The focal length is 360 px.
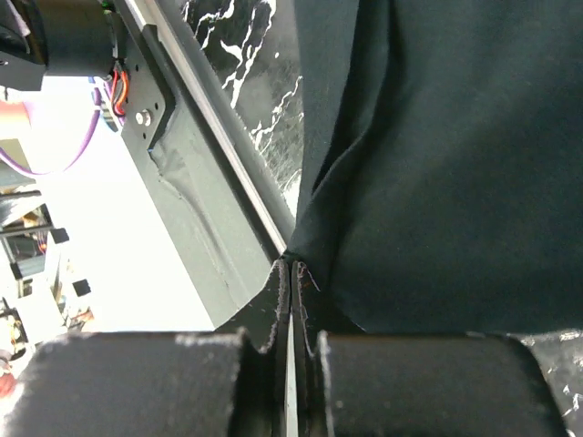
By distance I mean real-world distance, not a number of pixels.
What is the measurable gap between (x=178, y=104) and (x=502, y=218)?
244mm

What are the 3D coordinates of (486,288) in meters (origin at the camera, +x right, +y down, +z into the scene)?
(0.076, 0.026, 0.141)

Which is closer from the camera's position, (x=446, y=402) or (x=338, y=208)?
(x=446, y=402)

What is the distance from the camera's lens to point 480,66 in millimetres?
132

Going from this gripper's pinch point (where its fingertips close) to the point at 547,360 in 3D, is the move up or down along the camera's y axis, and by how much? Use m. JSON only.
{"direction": "down", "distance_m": 0.038}

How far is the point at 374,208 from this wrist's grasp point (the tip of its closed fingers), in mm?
47

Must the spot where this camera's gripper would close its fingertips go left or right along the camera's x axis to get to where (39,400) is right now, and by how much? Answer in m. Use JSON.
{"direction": "left", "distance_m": 0.020}

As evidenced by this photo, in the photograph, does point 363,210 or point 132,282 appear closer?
point 363,210

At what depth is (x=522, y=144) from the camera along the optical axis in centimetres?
12.9

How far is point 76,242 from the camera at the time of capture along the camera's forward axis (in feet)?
2.033

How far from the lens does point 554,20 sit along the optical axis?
0.114m

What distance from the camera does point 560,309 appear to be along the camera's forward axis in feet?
0.426

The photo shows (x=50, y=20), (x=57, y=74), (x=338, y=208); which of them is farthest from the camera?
(x=57, y=74)

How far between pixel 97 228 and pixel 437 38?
1.700 ft

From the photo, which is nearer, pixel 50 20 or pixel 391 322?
pixel 391 322

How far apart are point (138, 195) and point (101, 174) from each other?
0.103 meters

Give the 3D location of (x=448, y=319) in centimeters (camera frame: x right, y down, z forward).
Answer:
(6.6, 4.1, 15.2)

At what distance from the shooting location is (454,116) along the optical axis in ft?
0.466

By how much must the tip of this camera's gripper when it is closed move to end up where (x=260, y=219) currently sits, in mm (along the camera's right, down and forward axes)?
(-24, -21, 110)

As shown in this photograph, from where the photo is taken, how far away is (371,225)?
6.35 inches

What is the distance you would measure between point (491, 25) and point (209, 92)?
0.187 m

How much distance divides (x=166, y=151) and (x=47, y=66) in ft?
0.350

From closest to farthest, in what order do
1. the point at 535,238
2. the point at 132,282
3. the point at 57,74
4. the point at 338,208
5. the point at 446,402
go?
the point at 446,402 → the point at 535,238 → the point at 338,208 → the point at 57,74 → the point at 132,282

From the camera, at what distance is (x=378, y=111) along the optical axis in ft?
0.523

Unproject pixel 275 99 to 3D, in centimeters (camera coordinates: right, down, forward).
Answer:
(-1.2, -7.3, 21.2)

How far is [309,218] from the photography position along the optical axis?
15.3 cm

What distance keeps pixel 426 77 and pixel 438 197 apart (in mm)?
49
